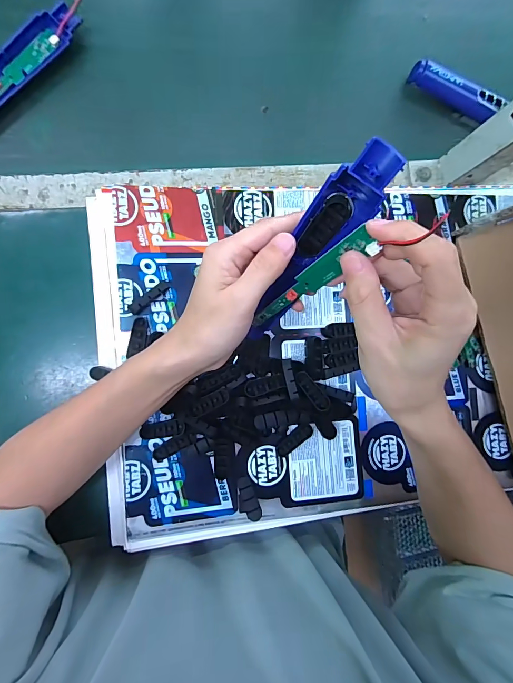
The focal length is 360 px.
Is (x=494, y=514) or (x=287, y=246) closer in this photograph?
(x=287, y=246)

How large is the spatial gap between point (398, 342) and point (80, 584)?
371 millimetres

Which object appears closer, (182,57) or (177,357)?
(177,357)

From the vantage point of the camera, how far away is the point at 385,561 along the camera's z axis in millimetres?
822

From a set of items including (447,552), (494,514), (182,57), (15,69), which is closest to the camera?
(494,514)

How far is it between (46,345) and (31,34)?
12.90 inches

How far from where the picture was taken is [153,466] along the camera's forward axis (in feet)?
1.237

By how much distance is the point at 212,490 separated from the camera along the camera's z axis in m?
0.386

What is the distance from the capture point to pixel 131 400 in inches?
11.20

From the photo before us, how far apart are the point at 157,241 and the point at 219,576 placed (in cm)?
35.8

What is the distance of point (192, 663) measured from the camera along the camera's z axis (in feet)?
0.851

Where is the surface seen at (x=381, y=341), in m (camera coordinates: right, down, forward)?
(0.079, 0.000, 0.226)

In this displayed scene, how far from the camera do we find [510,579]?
11.68 inches

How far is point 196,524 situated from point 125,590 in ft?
0.280

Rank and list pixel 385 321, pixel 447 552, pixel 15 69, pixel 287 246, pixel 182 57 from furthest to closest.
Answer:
pixel 182 57 > pixel 15 69 > pixel 447 552 > pixel 287 246 > pixel 385 321

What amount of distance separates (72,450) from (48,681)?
0.145 m

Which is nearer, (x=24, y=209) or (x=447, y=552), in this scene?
(x=447, y=552)

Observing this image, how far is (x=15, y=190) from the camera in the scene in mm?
378

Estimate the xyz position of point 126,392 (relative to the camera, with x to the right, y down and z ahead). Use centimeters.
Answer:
(-10.1, 4.0, 27.8)

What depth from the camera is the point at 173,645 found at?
27.3 cm

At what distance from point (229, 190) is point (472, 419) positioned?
0.401 metres

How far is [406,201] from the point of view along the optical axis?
1.425 feet

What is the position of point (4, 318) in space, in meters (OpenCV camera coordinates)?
(-0.262, -0.024, 0.372)
